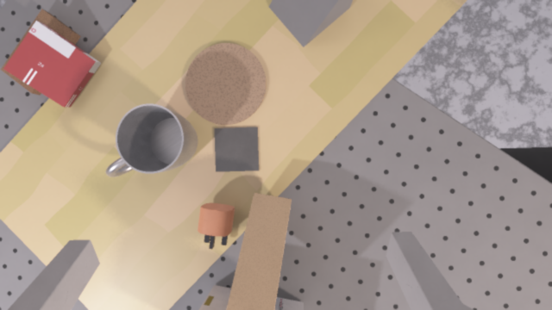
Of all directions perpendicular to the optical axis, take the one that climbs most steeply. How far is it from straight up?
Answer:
roughly 86 degrees
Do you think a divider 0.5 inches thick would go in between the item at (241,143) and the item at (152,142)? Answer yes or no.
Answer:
yes
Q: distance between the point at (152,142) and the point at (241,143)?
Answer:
roughly 4.5 inches
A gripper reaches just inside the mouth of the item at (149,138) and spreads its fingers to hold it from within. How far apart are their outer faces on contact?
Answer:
roughly 2.8 inches
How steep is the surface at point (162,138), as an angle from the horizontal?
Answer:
roughly 0 degrees
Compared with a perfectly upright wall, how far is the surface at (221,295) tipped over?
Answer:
roughly 0 degrees
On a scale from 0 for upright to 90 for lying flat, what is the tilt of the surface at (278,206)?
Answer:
roughly 55 degrees
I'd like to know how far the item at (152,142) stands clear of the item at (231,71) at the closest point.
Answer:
roughly 0.6 inches
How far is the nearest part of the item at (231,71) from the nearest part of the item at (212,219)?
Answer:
roughly 4.0 inches
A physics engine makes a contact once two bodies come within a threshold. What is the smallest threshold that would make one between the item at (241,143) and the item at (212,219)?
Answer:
roughly 1.6 inches
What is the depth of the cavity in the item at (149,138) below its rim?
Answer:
roughly 2.5 inches
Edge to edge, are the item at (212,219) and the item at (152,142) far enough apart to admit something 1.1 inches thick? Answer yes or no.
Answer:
yes
